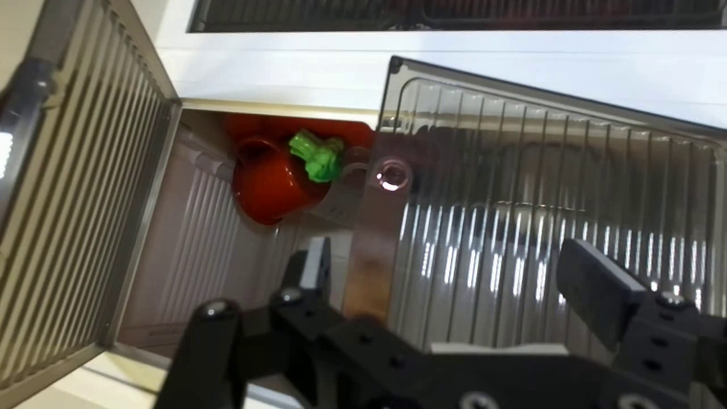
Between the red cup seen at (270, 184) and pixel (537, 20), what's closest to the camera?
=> Pixel (537, 20).
